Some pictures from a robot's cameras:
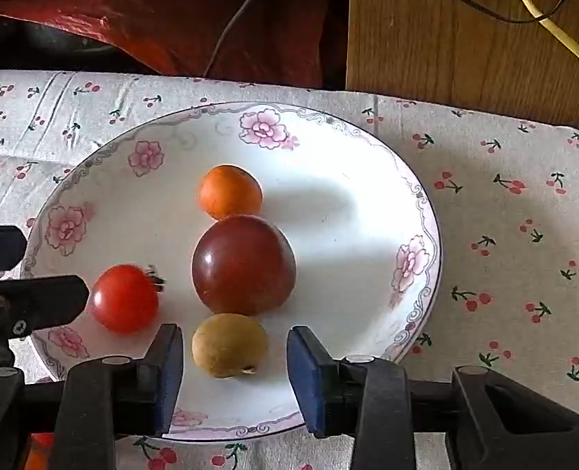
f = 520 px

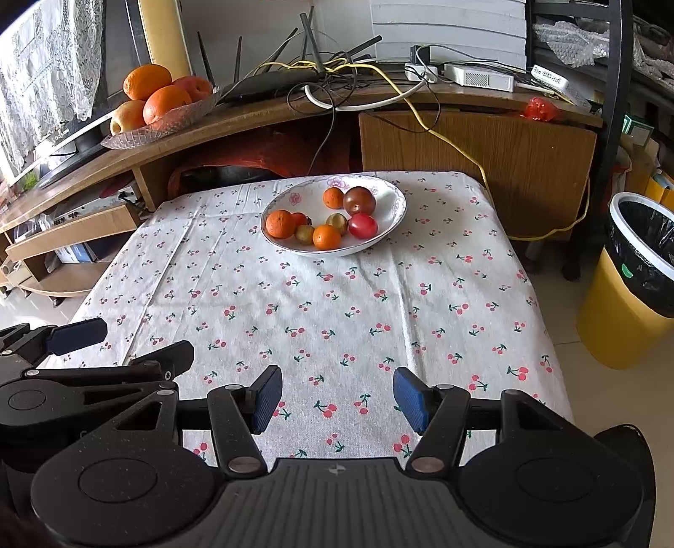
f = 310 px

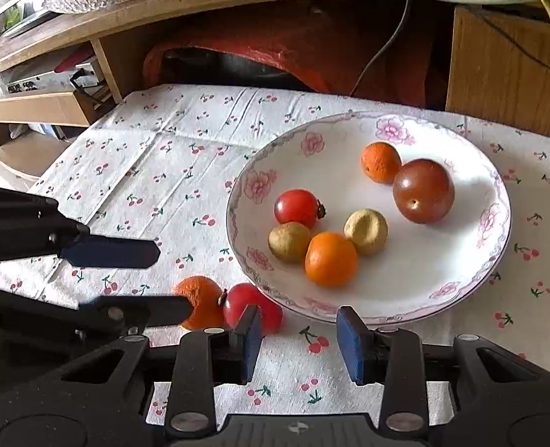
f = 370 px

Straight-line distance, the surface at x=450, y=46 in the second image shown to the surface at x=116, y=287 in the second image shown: 83.8 cm.
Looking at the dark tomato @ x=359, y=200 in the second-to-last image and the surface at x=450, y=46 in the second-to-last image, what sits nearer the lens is the dark tomato @ x=359, y=200 in the second-to-last image.
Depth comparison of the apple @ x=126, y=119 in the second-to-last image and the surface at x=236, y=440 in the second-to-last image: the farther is the apple @ x=126, y=119 in the second-to-last image.
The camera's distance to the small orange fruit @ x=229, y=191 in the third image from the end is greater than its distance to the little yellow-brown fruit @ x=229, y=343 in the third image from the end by 5.5 cm.
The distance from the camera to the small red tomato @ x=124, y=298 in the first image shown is 20.1 cm.
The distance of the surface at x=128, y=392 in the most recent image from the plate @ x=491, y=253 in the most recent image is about 18.4 cm.
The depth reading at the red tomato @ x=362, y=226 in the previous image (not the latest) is 34.6 cm.
